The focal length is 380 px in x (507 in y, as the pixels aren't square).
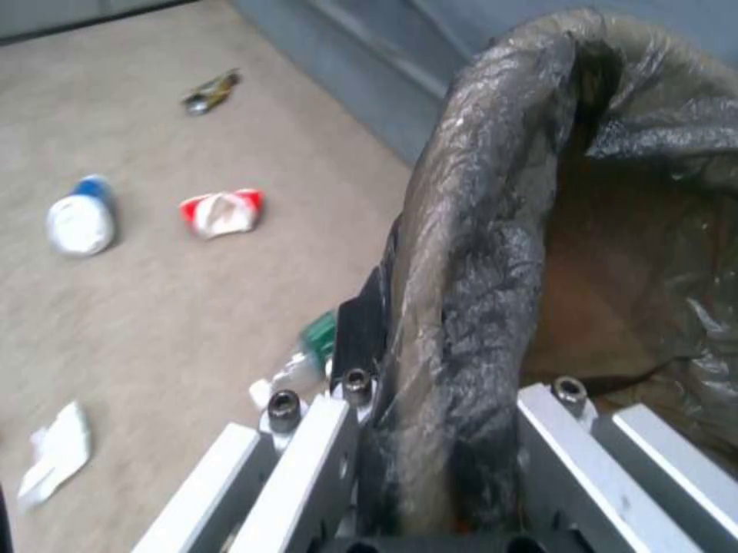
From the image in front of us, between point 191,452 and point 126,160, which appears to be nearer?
point 191,452

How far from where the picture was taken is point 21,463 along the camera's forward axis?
1.509 feet

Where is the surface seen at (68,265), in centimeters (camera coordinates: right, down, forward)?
(-51.6, -1.8, 64.2)

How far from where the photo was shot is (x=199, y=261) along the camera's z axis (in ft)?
2.182

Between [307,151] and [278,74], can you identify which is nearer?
[307,151]

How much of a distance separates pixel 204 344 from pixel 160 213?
284 mm

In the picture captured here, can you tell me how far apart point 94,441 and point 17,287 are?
0.969 ft

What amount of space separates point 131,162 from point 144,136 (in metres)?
0.080

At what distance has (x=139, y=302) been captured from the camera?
0.607 m

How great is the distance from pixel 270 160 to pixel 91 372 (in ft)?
1.526

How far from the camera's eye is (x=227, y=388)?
0.534 meters

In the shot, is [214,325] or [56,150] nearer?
[214,325]

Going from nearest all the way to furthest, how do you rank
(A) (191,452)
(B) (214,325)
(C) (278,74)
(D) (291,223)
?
(A) (191,452) → (B) (214,325) → (D) (291,223) → (C) (278,74)

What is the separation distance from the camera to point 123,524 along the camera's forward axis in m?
0.430

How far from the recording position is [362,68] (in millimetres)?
833

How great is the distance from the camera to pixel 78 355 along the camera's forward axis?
0.547 meters

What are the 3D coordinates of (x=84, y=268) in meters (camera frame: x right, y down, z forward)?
(-0.488, -0.014, 0.641)

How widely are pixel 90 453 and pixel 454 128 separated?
21.91 inches

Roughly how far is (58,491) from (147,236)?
0.355 meters

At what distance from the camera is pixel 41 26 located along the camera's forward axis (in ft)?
3.820

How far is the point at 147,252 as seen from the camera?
2.202 ft

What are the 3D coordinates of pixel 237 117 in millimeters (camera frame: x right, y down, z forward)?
(-328, -305, 939)

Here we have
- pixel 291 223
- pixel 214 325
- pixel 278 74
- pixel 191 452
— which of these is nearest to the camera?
pixel 191 452
